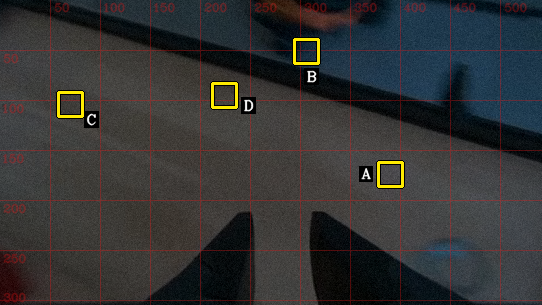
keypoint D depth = 46.4 centimetres.
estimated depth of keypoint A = 38.8 centimetres.
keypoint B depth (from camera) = 160.6 centimetres.
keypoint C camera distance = 48.8 centimetres.
